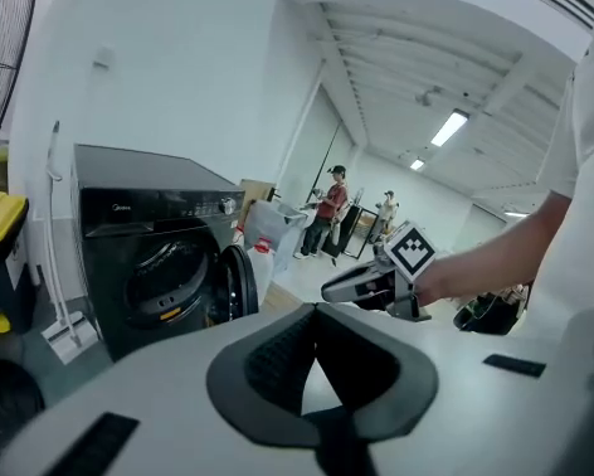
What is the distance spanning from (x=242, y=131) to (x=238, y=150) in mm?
172

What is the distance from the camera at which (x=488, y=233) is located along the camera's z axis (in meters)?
3.864

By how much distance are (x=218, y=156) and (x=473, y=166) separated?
444.7 centimetres

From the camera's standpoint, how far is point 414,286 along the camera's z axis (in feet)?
0.859

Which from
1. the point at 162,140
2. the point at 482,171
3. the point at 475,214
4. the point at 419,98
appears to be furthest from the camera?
the point at 475,214

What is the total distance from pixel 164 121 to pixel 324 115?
2528 millimetres

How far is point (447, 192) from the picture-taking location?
4.077 metres

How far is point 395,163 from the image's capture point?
14.708 feet

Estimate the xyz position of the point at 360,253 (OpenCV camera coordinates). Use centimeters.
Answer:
(122.8, 32.2, 357.7)

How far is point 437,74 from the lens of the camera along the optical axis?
1.264 meters

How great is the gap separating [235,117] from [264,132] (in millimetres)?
423

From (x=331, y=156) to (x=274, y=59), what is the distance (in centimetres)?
276.4

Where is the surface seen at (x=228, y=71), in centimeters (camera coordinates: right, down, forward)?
(-52.2, -117.2, 102.9)

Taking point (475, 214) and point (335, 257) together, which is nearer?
point (335, 257)

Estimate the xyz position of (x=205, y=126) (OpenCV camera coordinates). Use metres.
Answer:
(-0.679, -0.788, 1.178)

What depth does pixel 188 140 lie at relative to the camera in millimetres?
1128

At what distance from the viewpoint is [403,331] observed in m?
0.073

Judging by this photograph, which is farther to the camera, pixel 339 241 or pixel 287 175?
pixel 339 241

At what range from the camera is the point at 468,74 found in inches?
39.26

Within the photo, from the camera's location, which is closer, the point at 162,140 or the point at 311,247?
the point at 162,140

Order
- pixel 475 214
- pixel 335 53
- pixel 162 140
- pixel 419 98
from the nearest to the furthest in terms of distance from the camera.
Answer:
pixel 162 140, pixel 419 98, pixel 335 53, pixel 475 214

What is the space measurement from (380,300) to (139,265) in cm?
67.2

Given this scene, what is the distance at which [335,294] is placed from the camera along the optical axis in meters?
0.306
